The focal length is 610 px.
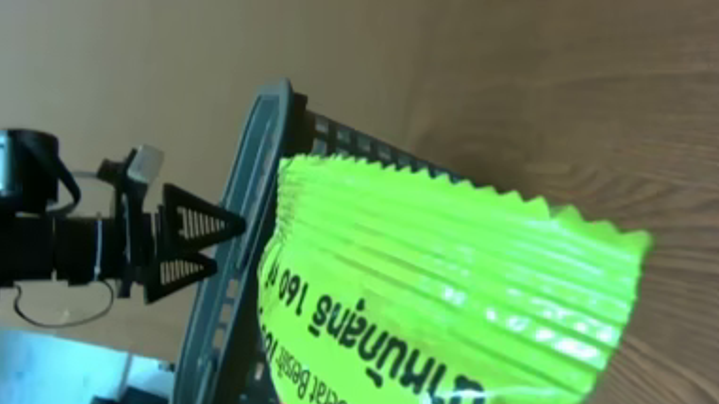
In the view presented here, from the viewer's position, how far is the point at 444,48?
3.237ft

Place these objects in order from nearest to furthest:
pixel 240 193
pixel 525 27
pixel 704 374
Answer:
pixel 704 374
pixel 240 193
pixel 525 27

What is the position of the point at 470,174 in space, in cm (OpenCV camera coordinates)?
(14.2, -3.4, 78.8)

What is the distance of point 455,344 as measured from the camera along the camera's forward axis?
6.6 cm

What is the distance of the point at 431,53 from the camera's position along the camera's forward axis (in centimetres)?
103.4

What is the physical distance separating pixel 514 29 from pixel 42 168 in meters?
0.574

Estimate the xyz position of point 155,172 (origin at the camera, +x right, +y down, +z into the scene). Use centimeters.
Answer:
(-19.3, -2.7, 57.6)

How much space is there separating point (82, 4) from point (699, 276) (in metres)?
0.874

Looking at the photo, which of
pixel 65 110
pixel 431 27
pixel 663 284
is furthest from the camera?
pixel 431 27

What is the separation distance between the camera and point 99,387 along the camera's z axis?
85.67 inches

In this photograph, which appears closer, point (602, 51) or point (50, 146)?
point (50, 146)

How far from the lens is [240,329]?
1.831 ft

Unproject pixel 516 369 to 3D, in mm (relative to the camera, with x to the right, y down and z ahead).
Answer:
(16, 17, 62)

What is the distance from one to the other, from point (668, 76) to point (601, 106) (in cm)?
7.8

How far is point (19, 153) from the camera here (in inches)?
19.36

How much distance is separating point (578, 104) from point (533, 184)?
3.62 inches

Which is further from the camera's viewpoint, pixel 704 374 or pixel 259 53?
pixel 259 53

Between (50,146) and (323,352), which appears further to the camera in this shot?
(50,146)

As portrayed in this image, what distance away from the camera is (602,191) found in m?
0.548

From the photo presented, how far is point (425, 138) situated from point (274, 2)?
32.4 cm

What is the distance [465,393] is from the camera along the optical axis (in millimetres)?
63

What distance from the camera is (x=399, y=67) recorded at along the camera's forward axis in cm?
105.1
